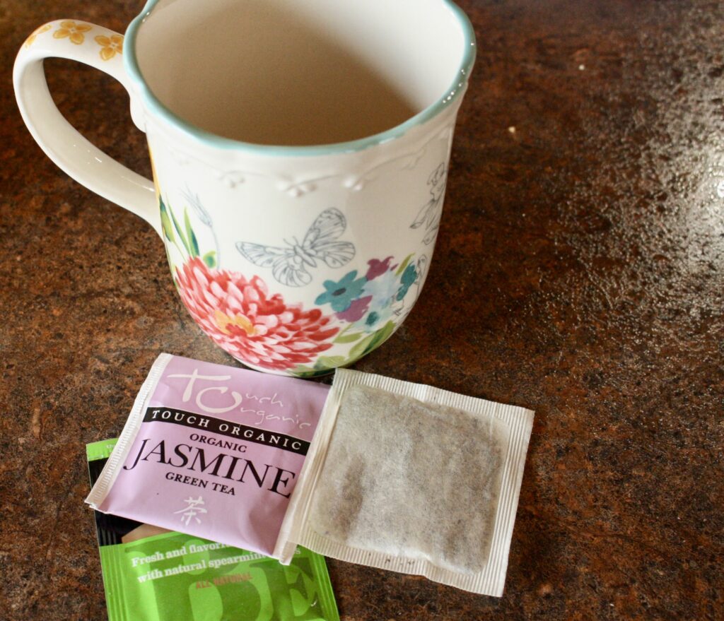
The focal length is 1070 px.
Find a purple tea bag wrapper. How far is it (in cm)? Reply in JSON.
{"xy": [212, 451], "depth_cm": 32.5}
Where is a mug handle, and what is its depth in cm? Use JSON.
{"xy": [61, 130], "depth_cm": 32.4}
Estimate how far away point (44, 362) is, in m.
0.349
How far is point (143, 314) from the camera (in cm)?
36.3
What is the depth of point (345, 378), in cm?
34.2
